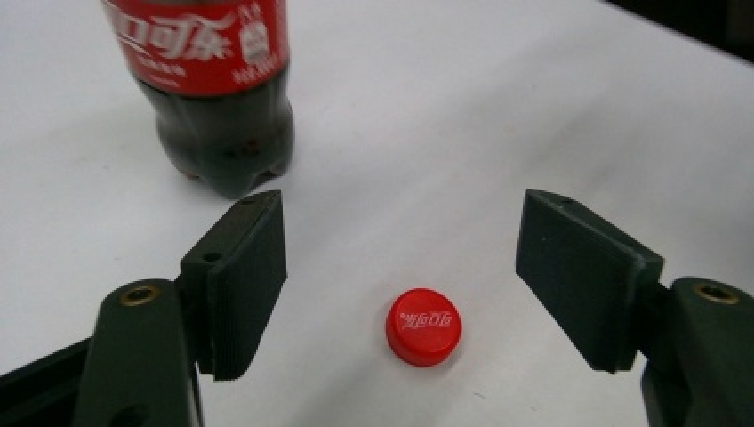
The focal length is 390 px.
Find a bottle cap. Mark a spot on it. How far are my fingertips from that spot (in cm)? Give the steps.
Where the fingertips would meet: at (411, 220), depth: about 11.2 cm
Bottle cap: at (424, 326), depth: about 15.9 cm
Forward = object depth - fingertip depth = 15.9 - 11.2 = 4.7 cm
Right of the fingertips: about 0.9 cm
Down from the fingertips: about 4.4 cm
Distance = sqrt(forward^2 + right^2 + down^2) = sqrt(4.7^2 + 0.9^2 + 4.4^2) = 6.5 cm
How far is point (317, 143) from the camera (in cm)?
22.3
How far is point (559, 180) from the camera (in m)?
0.23
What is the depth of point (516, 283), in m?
0.19
